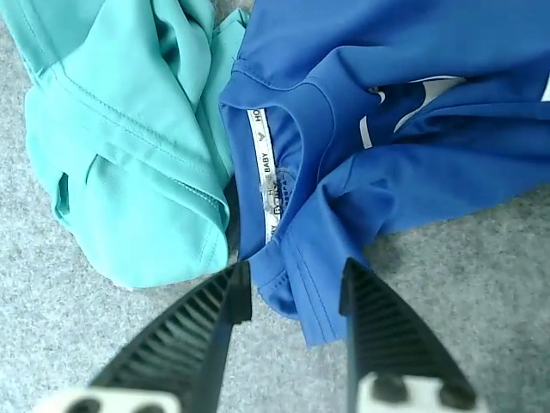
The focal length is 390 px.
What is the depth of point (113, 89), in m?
0.217
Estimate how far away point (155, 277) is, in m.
0.247
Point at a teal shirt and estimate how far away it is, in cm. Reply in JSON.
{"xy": [129, 146], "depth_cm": 22.0}
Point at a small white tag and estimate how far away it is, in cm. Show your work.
Location: (271, 200)
Edges: (257, 110), (274, 230)
Apparent span = √((274 − 257)² + (230 − 110)²) = 121 px
True span ≈ 7.1 cm
Depth = focal length × true span ÷ apparent span = 390 × 7.1 ÷ 121 = 22.9 cm
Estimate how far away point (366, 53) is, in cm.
19.9
